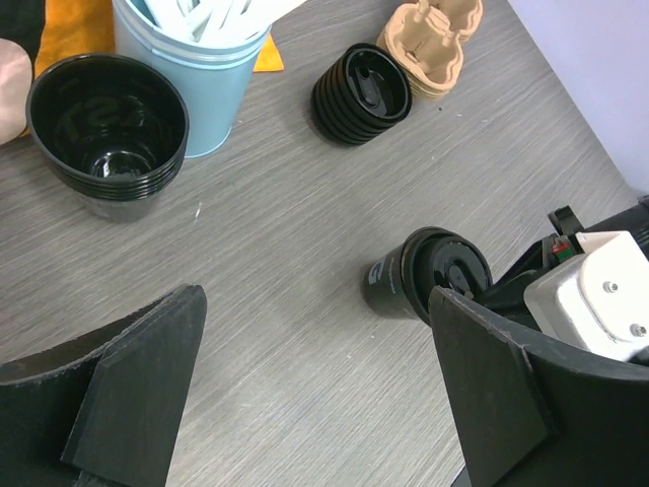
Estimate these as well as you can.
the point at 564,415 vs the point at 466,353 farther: point at 466,353
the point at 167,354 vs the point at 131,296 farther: point at 131,296
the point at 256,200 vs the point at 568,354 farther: point at 256,200
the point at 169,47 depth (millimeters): 246
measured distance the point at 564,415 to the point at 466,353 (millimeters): 45
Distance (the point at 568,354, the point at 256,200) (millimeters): 347
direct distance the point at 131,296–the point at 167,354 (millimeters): 249
